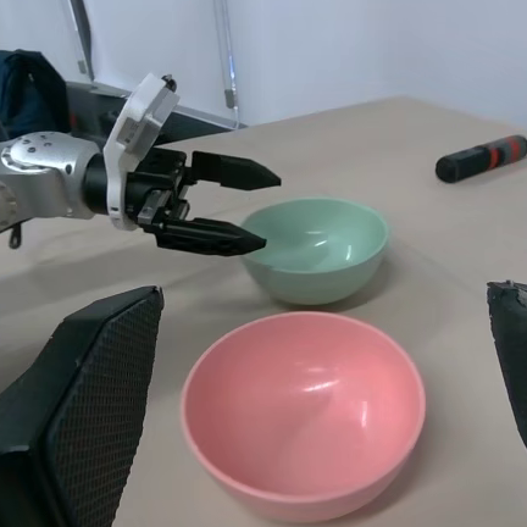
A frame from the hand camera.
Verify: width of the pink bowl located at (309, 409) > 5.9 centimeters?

yes

